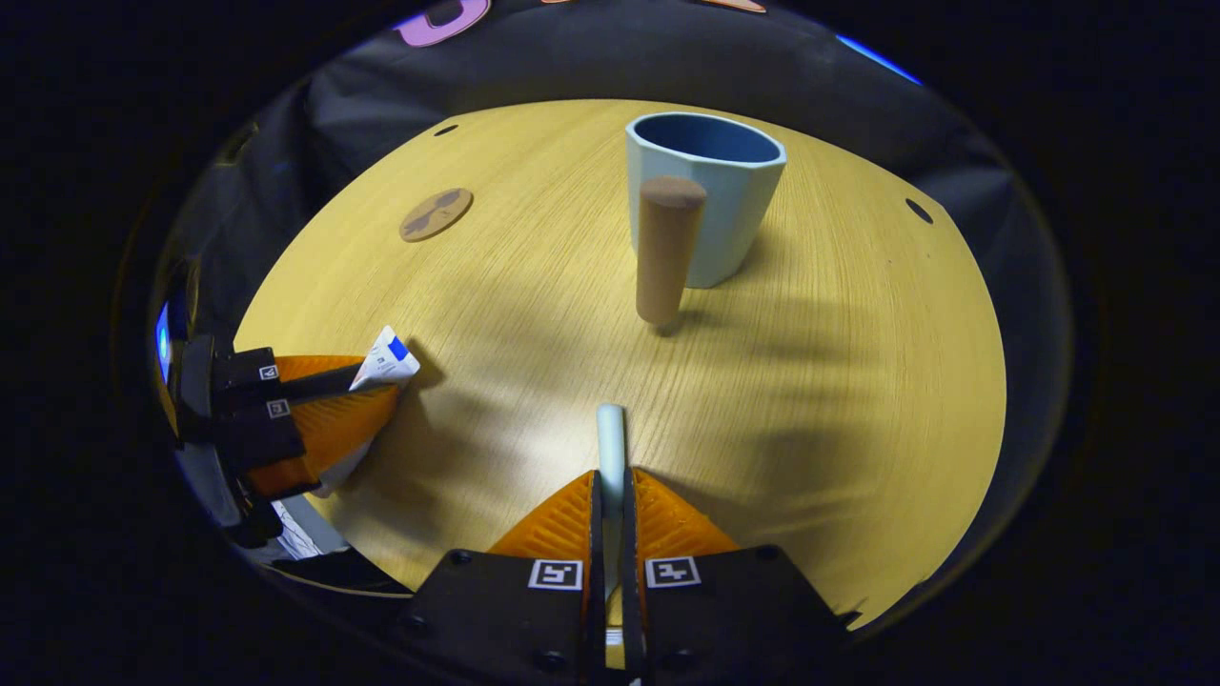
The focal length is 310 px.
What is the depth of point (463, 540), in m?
0.13
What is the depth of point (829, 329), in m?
0.16
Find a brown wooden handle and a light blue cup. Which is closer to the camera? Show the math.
Brown wooden handle: at (671, 193), depth ≈ 8.2 cm
Light blue cup: at (705, 149), depth ≈ 14.0 cm
Compare the depths: 8.2 < 14.0
Closer: brown wooden handle
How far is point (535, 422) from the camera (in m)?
0.15
